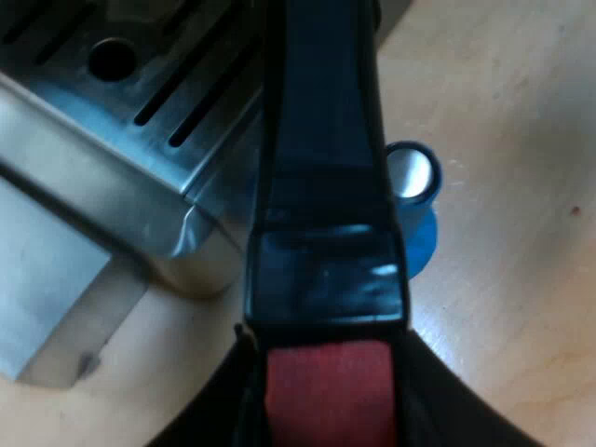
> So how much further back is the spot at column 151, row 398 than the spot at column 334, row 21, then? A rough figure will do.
13 centimeters.
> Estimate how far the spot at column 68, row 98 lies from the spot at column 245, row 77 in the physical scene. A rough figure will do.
Somewhere around 7 centimeters.
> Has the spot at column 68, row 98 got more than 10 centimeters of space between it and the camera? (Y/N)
Y
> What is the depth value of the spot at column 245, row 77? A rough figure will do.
I'd estimate 21 centimeters.
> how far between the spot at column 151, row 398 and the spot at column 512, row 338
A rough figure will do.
Around 15 centimeters.
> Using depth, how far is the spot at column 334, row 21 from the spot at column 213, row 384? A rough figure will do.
Estimated: 7 centimeters.
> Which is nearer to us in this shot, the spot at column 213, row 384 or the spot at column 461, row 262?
The spot at column 213, row 384 is nearer the lens.
